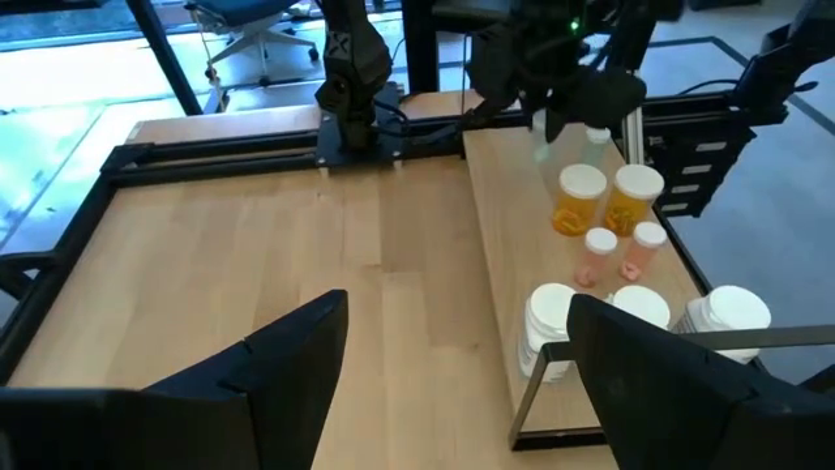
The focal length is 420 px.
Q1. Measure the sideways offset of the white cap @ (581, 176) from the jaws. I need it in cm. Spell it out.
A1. right: fifteen centimetres

